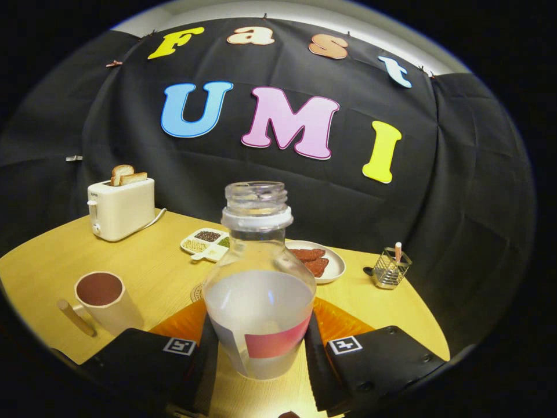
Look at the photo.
- What distance separates the white toaster at (122,207) from the camera?
- Approximately 379 mm.
- How far from the camera would you say the spot at pixel (161,294) is?
- Approximately 257 mm.
- The orange mat at (177,325) to the round coaster at (196,291), how far?
- Approximately 241 mm.
- Determine whether the round coaster at (196,291) or the orange mat at (177,325) is closer to the camera.
- The orange mat.
- Judging from the image, how far is the white toaster at (122,207) from the wooden table at (148,262)?
- Approximately 193 mm.
- Find the distance between the spot at pixel (322,342) and the camera.
- Approximately 74 mm.
